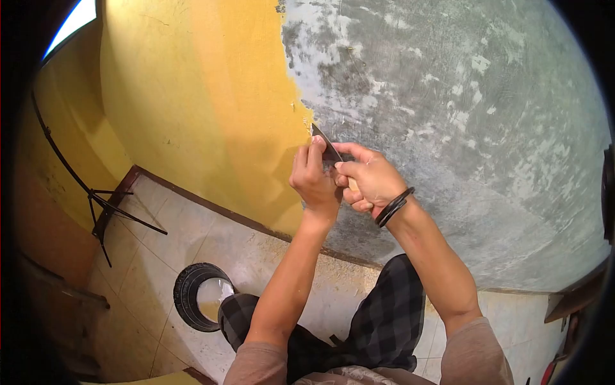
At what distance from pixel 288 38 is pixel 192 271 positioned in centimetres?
70.0

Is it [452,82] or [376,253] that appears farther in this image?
[376,253]

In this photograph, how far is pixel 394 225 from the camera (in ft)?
0.774

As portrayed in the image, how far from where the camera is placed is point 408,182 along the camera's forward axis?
1.124 ft

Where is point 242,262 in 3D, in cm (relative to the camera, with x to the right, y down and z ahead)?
(-31.7, 29.9, 78.0)

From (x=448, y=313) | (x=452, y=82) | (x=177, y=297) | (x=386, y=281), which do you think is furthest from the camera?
(x=177, y=297)

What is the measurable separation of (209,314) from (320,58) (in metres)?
0.784

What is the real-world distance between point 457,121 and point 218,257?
936 millimetres

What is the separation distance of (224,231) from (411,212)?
85.5cm

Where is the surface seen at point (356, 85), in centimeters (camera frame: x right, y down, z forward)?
(5.6, -14.9, 23.9)

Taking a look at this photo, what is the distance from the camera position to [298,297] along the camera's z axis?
298 millimetres

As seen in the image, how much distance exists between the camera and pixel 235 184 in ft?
2.027

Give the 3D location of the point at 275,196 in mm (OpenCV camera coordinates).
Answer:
(-119, 7, 577)

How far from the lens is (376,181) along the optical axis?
223mm

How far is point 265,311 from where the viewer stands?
285 mm

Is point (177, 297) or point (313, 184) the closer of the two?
point (313, 184)

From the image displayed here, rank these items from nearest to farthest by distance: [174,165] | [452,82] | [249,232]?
[452,82]
[174,165]
[249,232]

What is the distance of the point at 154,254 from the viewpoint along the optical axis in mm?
720

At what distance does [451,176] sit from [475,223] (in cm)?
18.9

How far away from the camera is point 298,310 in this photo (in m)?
0.300

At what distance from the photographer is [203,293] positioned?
1.890 ft

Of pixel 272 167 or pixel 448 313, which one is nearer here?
pixel 448 313

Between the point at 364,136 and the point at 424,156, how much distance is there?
109 millimetres
